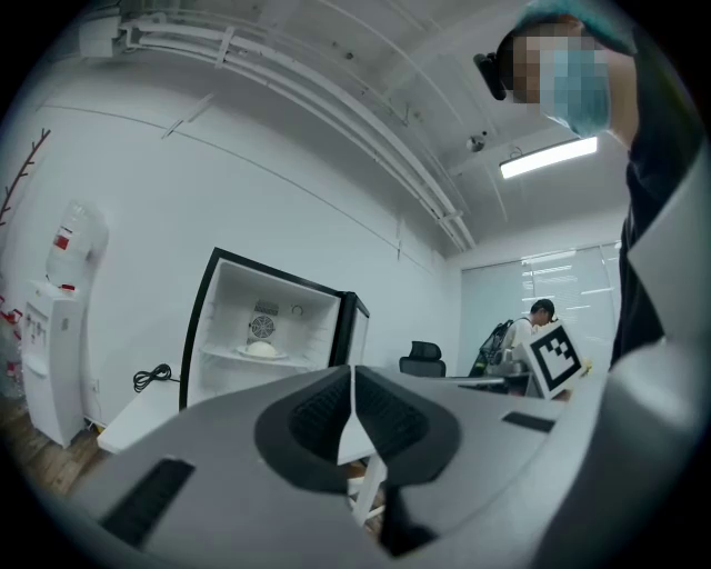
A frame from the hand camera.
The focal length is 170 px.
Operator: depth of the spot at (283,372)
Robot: around 59.0 cm
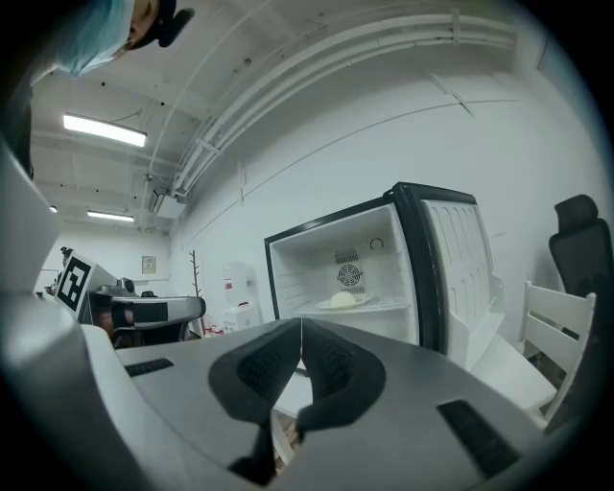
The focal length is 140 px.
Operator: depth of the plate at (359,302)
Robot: around 36.5 cm
